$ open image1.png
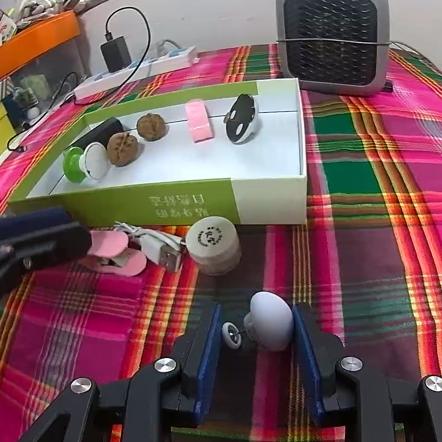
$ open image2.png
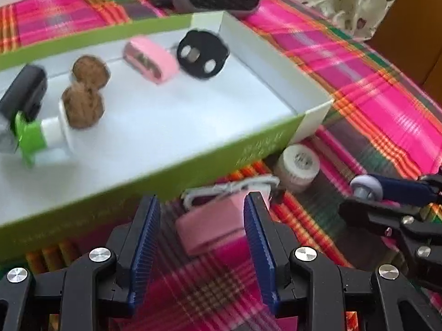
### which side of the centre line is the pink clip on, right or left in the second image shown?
left

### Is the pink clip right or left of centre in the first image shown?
left

